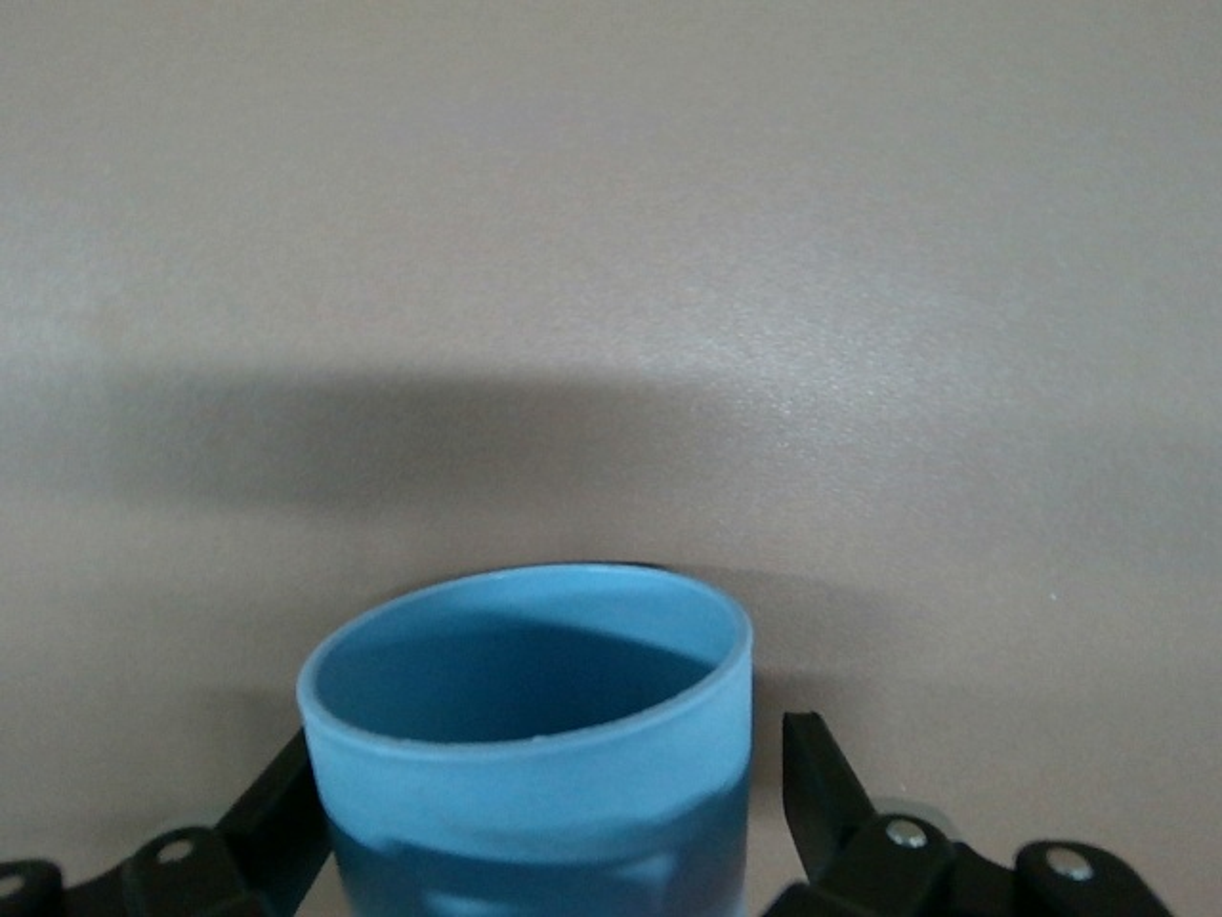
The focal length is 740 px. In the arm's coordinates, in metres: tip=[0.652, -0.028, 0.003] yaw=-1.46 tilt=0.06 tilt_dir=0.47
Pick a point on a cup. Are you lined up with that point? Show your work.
Cup: pixel (482, 774)
Going straight down, the gripper lands at: (566, 730)
Offset right in the image ~ -0.007 m
Offset up in the image ~ 0.020 m (as if seen from straight overhead; perspective puts the point's pixel below the landing spot)
Image right, in the arm's axes = (cos(yaw), sin(yaw)) = (cos(-1.46), sin(-1.46)) = (0.111, -0.994)
Image up, in the arm's axes = (-sin(yaw), cos(yaw)) = (0.994, 0.111)
Move = offset right * image right + offset up * image up = -0.007 * (0.111, -0.994) + 0.020 * (0.994, 0.111) = (0.019, 0.009) m
New position = tip + move = (0.652, -0.028) + (0.019, 0.009) = (0.671, -0.019) m
Length of the move = sqrt(0.019**2 + 0.009**2) = 0.021 m
Lined up (within 0.02 m)? 0.021 >= 0.02, so no
